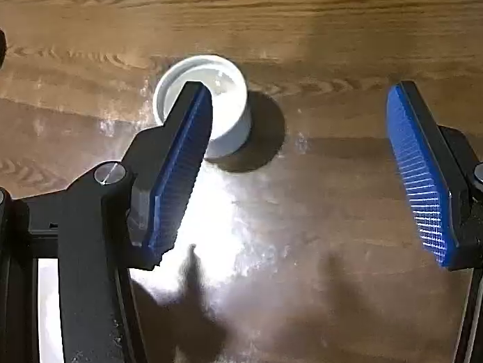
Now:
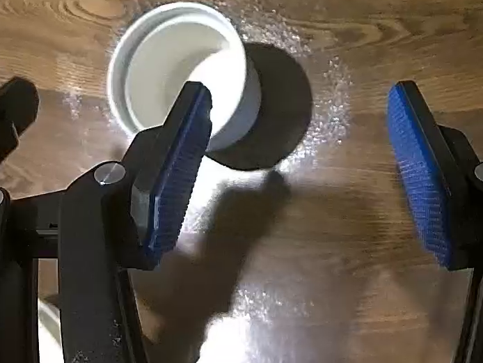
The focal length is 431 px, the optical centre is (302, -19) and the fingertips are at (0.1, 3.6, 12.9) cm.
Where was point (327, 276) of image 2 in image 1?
[303, 289]
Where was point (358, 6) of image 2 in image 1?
[319, 70]
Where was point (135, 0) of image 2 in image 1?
[162, 58]
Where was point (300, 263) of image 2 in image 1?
[279, 275]
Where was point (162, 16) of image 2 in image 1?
[192, 64]
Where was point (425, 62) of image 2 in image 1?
[360, 107]
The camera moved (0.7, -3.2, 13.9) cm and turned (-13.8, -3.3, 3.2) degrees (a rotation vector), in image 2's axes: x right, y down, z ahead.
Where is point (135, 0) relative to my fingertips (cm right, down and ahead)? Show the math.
Same point in image 1: (162, 58)
Lens distortion: small
With the camera's turn undone = (162, 58) rotated by (13.8, 3.3, -3.2) degrees = (192, -40)
Parallax in x = 192 - 135 = 57 px
Pixels from centre = 192 - 302 = -110 px
Depth = (focal length · move right - pixels from centre · move ahead) / parallax = (431 · 0.7 - (-110) · 13.9) / 57 = (301.7 - (-1529)) / 57 = 1830.7 / 57 = 32.1 cm
Right of the camera ≈ -13.1 cm
Down from the camera ≈ 1.5 cm
From the fingertips = (right, down, depth) - fingertips = (-13.1, 1.5, 32.1) - (0.1, 3.6, 12.9) = (-13.2, -2.1, 19.2) cm
Between the fingers? no
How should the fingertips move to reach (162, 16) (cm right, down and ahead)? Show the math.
Same point in image 1: (192, 64)
Lens distortion: small
With the camera's turn undone = (192, 64) rotated by (13.8, 3.3, -3.2) degrees = (222, -36)
Parallax in x = 222 - 162 = 60 px
Pixels from centre = 222 - 302 = -80 px
Depth = (focal length · move right - pixels from centre · move ahead) / parallax = (431 · 0.7 - (-80) · 13.9) / 60 = (301.7 - (-1112)) / 60 = 1413.7 / 60 = 23.6 cm
Right of the camera ≈ -7.9 cm
Down from the camera ≈ 2.0 cm
From the fingertips = (right, down, depth) - fingertips = (-7.9, 2.0, 23.6) - (0.1, 3.6, 12.9) = (-8.0, -1.6, 10.7) cm
Between the fingers? no
